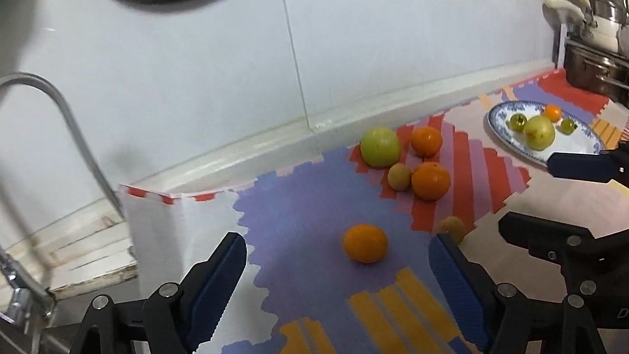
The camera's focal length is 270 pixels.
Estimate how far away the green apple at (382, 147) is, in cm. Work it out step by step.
True span ≈ 4.9 cm
Edges: (360, 153), (400, 143)
Span in pixels = √((400 - 360)² + (153 - 143)²) = 41 px
Distance from the camera = focal length · true span / span in pixels = 270 · 4.9 / 41 = 32.3 cm
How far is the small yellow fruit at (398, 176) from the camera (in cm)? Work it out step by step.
True span ≈ 3.0 cm
Edges: (397, 191), (400, 163)
Span in pixels = √((400 - 397)² + (191 - 163)²) = 28 px
Distance from the camera = focal length · true span / span in pixels = 270 · 3.0 / 28 = 28.9 cm
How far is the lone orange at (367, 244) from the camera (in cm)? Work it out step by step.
True span ≈ 3.8 cm
Edges: (342, 244), (388, 244)
Span in pixels = 388 - 342 = 46 px
Distance from the camera = focal length · true span / span in pixels = 270 · 3.8 / 46 = 22.3 cm
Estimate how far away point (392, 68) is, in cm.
34.8
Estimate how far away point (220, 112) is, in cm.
27.8
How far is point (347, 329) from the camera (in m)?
0.168
